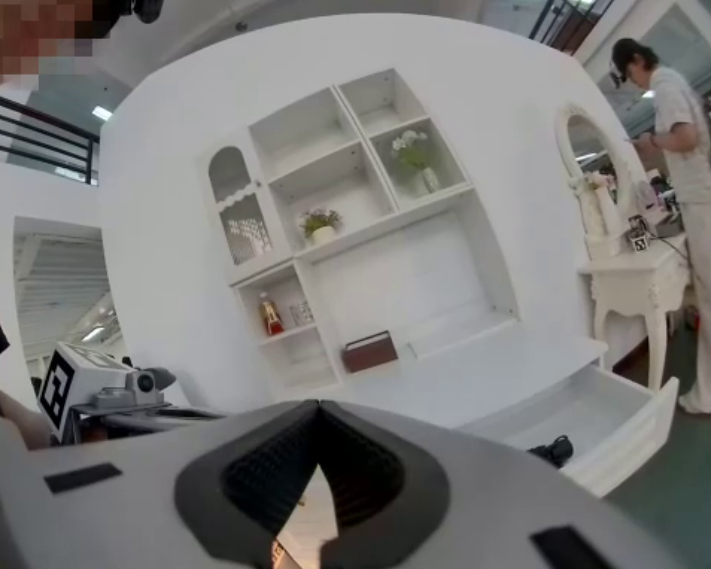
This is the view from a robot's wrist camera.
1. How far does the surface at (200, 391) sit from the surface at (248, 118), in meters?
It comes to 1.656 meters.
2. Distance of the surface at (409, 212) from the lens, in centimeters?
I'd estimate 78.6 centimeters.
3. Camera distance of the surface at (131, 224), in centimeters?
That's 114.4 centimeters.
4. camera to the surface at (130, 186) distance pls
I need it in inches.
About 45.1 inches.
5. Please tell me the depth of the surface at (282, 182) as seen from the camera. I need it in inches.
I'd say 33.3 inches.
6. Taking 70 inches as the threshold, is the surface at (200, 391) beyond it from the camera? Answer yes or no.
No
